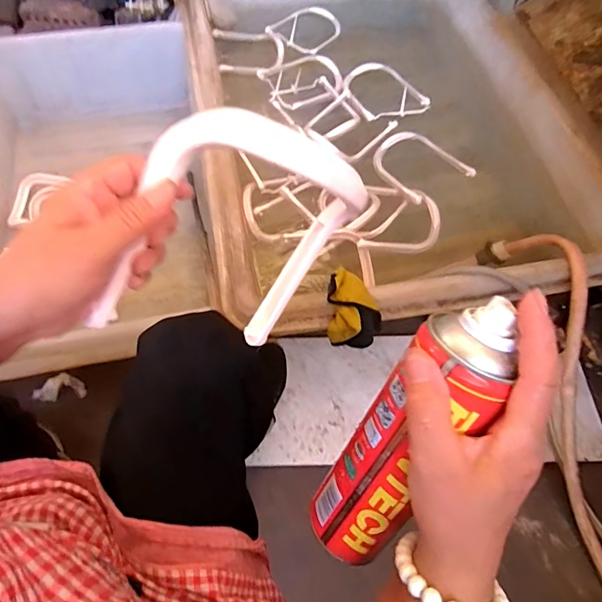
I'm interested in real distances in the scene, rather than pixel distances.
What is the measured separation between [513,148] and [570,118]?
4.68 inches

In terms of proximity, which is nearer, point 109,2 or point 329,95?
point 329,95

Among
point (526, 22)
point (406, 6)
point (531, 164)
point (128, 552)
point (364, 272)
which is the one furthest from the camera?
point (406, 6)

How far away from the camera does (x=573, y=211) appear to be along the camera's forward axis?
0.920 m

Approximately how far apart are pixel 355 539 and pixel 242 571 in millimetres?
162

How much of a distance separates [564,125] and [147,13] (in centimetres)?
114.8

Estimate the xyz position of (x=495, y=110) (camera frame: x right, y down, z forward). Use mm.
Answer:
(491, -484, 1074)

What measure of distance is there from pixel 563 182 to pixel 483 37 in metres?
0.507

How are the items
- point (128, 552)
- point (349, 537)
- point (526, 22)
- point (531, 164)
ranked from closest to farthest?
point (349, 537), point (128, 552), point (531, 164), point (526, 22)

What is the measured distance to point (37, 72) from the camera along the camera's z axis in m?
1.104

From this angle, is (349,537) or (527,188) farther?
(527,188)

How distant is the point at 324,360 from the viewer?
90.6 cm

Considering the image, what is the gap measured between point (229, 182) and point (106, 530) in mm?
609

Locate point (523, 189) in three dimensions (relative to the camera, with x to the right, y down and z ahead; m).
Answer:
(0.515, -0.259, 0.987)

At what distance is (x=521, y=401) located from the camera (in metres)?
0.228

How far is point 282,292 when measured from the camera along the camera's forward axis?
38.7 centimetres

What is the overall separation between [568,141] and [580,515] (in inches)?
29.97

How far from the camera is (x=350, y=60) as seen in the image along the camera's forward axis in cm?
122.8

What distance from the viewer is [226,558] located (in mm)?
384

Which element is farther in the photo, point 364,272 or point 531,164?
point 531,164

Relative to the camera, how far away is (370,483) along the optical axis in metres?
0.286

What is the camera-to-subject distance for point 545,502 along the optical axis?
86.5cm

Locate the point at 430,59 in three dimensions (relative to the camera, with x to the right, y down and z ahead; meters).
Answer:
(0.367, -0.692, 1.198)
